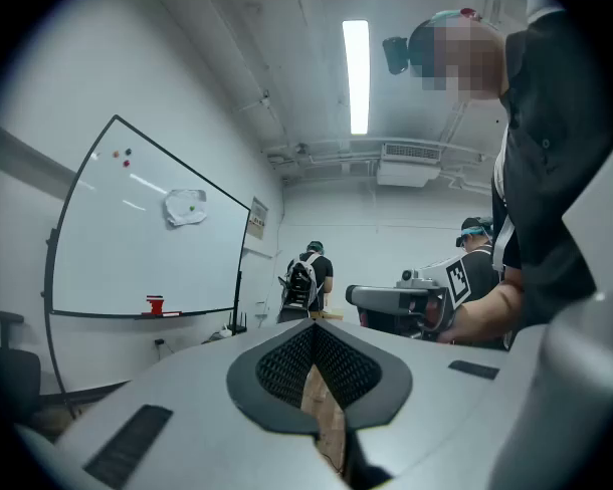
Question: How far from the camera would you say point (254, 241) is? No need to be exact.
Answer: 224 cm.

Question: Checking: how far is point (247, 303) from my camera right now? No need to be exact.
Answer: 211 cm.

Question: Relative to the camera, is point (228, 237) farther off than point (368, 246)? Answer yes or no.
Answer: No.

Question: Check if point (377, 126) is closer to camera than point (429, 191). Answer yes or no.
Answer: Yes.

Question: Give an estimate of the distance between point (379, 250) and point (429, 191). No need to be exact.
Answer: 164 cm.

